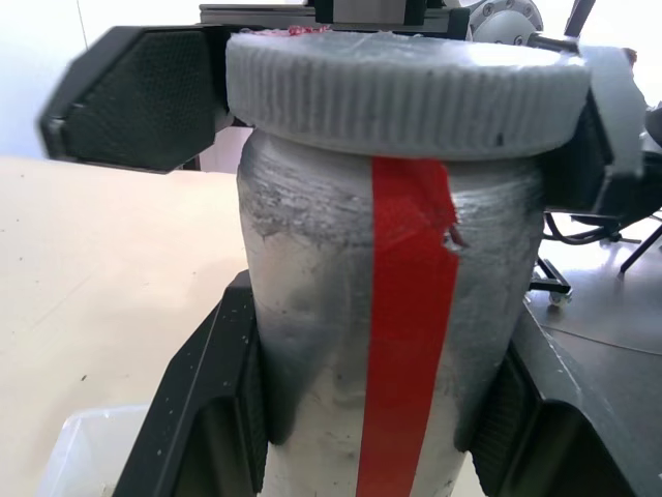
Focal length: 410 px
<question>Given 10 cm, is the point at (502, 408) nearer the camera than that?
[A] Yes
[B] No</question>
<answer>[A] Yes</answer>
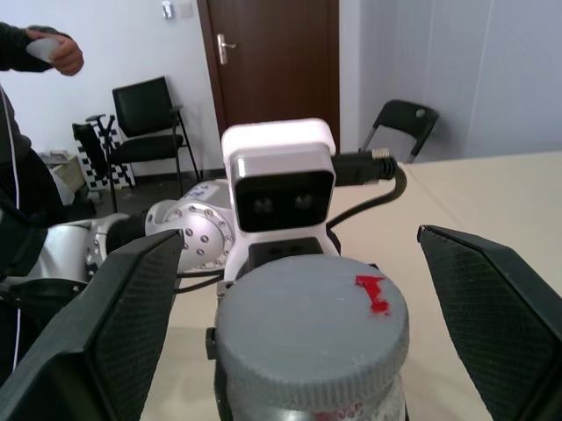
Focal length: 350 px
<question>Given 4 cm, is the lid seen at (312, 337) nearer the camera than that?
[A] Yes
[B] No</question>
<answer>[B] No</answer>
